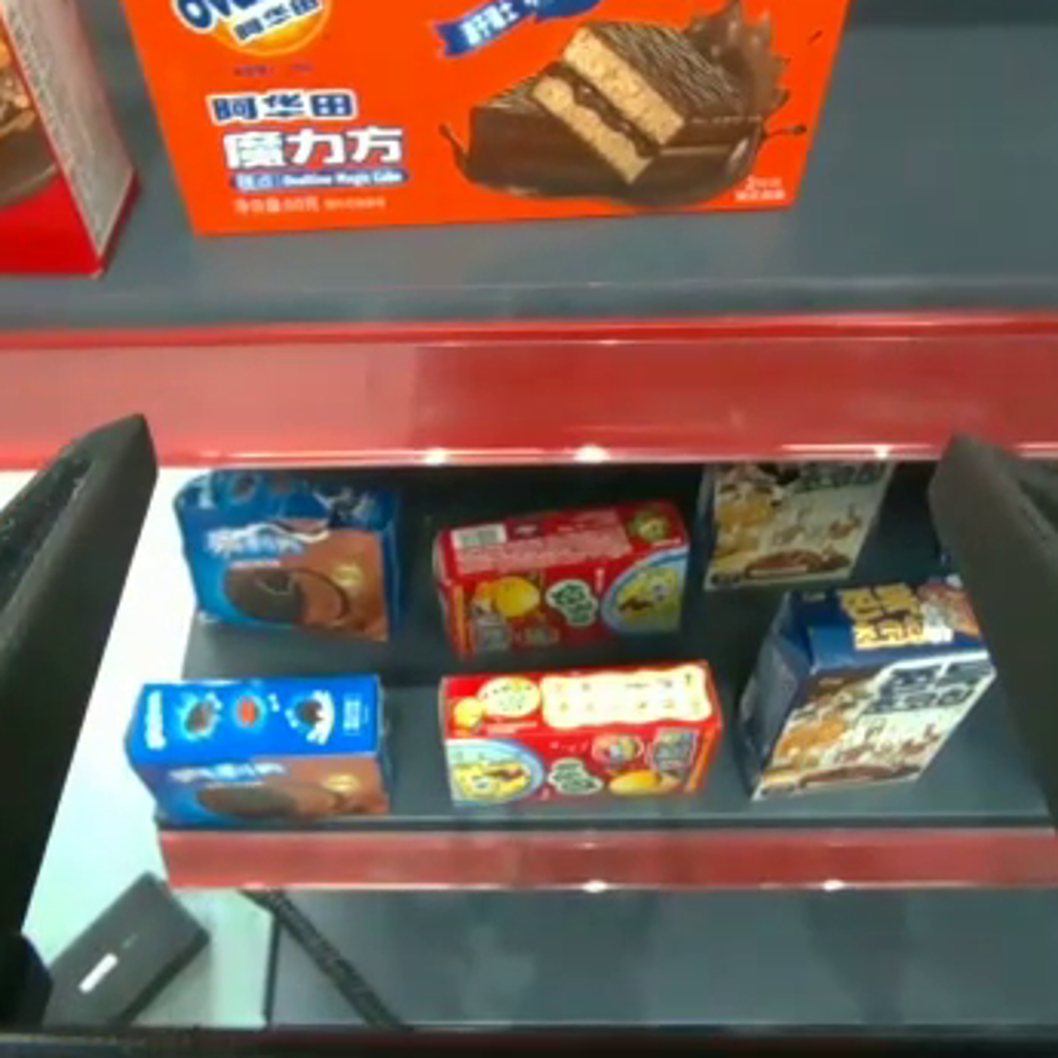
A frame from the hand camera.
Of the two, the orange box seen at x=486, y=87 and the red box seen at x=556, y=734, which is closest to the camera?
The orange box
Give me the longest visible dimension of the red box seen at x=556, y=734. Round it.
15 cm
